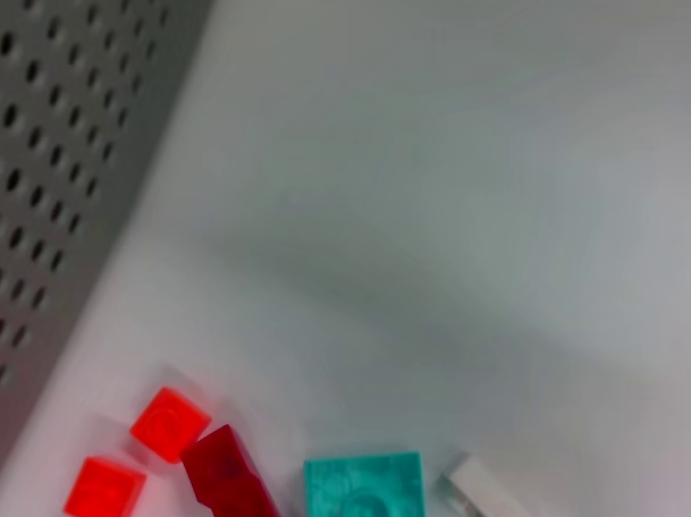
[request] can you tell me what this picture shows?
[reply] a few colourful toy blocks lie along the bottom of a pale surface, with a grey panel on the upper left.
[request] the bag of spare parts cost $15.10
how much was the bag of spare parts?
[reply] $15.10
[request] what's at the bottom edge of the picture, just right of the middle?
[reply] a teal block
[request] Could you work out the distance between the spot at pixel <558, 431> and the teal square @ <361, 496> (metres)?
[reply] 0.059
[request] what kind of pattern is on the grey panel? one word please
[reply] holes
